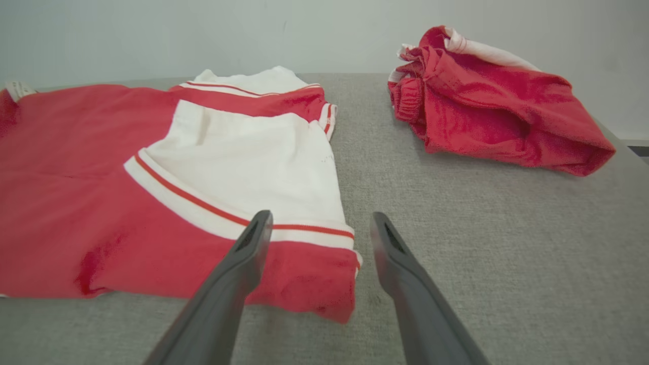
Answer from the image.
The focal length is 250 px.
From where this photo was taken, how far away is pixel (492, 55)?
Depth: 22.4 cm.

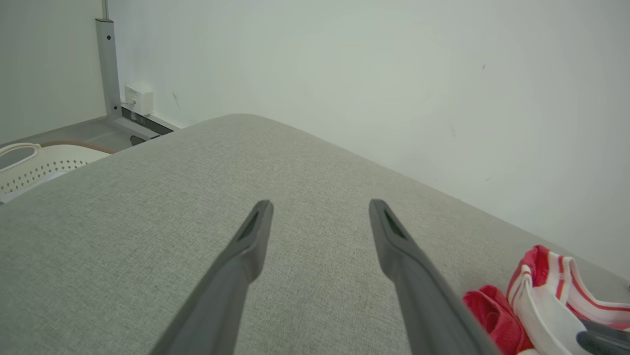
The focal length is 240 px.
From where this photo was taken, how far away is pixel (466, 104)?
Depth: 61.4 cm.

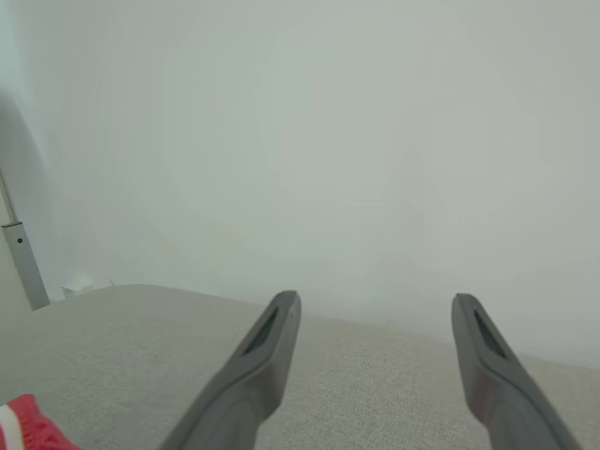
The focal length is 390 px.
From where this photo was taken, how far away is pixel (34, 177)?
Depth: 121.6 cm.

